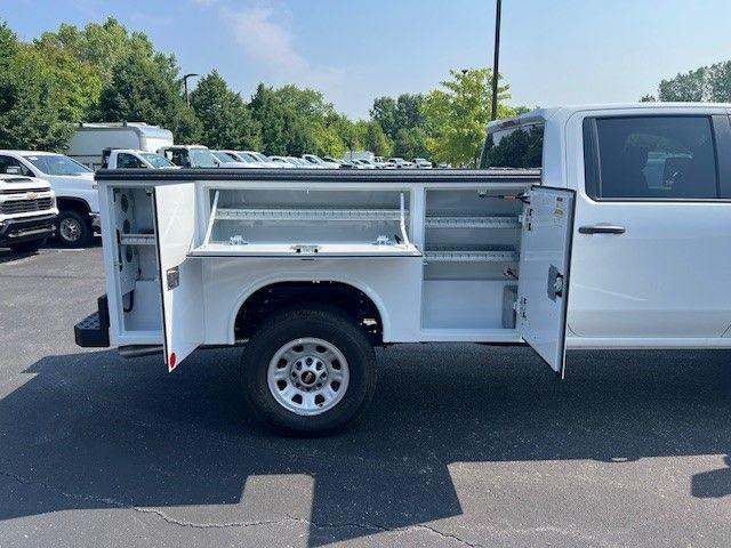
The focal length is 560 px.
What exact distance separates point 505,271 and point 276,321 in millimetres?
1681

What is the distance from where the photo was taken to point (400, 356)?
17.8 ft

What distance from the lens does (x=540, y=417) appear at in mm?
4184

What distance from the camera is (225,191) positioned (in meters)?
3.90

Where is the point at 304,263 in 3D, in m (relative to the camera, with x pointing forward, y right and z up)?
(3.58, -0.39, 0.07)

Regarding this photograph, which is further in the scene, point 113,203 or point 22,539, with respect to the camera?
point 113,203

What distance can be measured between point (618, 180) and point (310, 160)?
37.8 metres

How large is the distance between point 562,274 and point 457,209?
112 centimetres

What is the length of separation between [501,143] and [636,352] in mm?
2541

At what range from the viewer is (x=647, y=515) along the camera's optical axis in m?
3.05

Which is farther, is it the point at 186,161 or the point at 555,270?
the point at 186,161

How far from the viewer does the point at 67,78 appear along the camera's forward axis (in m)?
43.2

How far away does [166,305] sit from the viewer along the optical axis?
3162 mm

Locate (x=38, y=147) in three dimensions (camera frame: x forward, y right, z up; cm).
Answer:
(2222, -1292, 498)

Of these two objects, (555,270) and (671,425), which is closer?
(555,270)

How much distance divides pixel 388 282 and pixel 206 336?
1254mm

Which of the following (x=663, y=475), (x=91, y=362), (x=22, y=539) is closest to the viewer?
(x=22, y=539)

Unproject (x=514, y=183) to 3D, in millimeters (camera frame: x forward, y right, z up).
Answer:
(3744, 992, 604)

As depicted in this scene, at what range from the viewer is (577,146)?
3.72 m

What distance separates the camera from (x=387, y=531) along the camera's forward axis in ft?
9.55

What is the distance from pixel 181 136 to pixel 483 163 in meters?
31.4

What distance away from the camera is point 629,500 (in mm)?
3180

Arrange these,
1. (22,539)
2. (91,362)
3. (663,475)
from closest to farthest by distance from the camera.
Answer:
(22,539) < (663,475) < (91,362)
